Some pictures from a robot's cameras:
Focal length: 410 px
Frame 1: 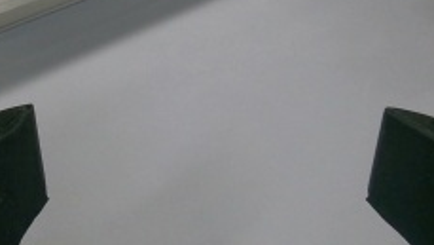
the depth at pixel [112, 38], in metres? The photo places pixel [112, 38] at a depth of 0.260 metres.
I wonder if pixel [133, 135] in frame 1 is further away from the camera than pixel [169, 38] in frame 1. No
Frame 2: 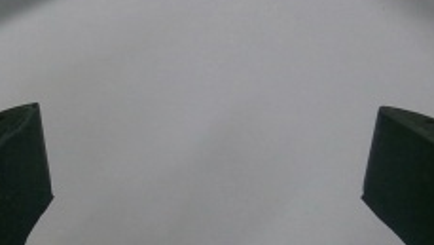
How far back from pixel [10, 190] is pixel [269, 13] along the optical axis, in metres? Along the optical axis, pixel [269, 13] is offset behind pixel [10, 190] by 0.146 metres.
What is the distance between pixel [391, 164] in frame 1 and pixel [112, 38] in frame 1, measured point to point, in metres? A straight line from pixel [391, 164] in frame 1 to pixel [112, 38] in frame 1 would be 0.203 metres long.
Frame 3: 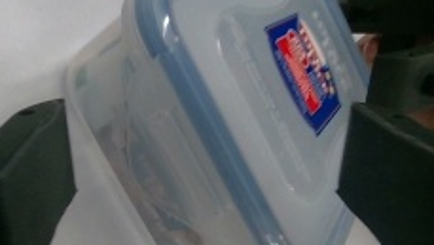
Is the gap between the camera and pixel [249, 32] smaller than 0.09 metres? No
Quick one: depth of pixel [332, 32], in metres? Relative to the camera, pixel [332, 32] sits at a depth of 0.170 metres.
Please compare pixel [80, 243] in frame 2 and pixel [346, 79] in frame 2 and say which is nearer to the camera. Of pixel [80, 243] in frame 2 and pixel [346, 79] in frame 2, the shallower in depth is pixel [80, 243] in frame 2.
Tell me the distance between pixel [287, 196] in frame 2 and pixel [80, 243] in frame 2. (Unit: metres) In the real scene, pixel [287, 196] in frame 2 and pixel [80, 243] in frame 2 are separated by 0.086 metres, point to point.
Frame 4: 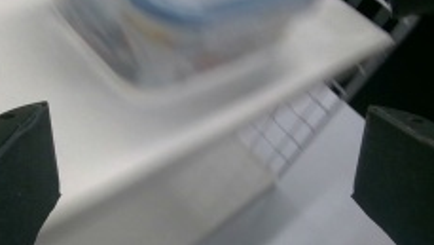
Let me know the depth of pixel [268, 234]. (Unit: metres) From the viewpoint of this photo, pixel [268, 234] is 0.418 metres away.
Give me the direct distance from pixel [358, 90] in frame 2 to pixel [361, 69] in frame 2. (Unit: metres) Pixel [361, 69] in frame 2 lies at a distance from pixel [358, 90] in frame 2 of about 0.014 metres.
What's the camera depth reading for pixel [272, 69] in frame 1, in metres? The depth of pixel [272, 69] in frame 1 is 0.272 metres.
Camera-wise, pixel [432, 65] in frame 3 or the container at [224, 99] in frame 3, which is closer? Of the two, pixel [432, 65] in frame 3 and the container at [224, 99] in frame 3, the one nearest the camera is the container at [224, 99] in frame 3.
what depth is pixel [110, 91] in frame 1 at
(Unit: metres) From where the picture was taken, pixel [110, 91] in frame 1 is about 0.235 metres away.
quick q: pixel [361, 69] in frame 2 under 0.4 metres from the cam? Yes
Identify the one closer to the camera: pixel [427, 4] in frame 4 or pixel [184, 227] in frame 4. Of pixel [427, 4] in frame 4 and pixel [184, 227] in frame 4, the shallower in depth is pixel [427, 4] in frame 4.
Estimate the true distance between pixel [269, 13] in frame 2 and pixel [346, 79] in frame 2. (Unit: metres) The vector from pixel [269, 13] in frame 2 to pixel [346, 79] in frame 2 has a length of 0.053 metres.
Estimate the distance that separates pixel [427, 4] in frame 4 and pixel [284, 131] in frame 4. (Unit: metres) Straight-line distance, pixel [427, 4] in frame 4 to pixel [284, 131] in frame 4: 0.312 metres.
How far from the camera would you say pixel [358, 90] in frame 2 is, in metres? Pixel [358, 90] in frame 2 has a depth from the camera of 0.211 metres.
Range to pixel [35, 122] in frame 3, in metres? As far as I can tell, pixel [35, 122] in frame 3 is 0.085 metres from the camera.
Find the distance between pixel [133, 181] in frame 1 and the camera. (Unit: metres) Pixel [133, 181] in frame 1 appears at a camera distance of 0.204 metres.
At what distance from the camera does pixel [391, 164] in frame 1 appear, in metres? Along the camera's viewing axis, pixel [391, 164] in frame 1 is 0.101 metres out.
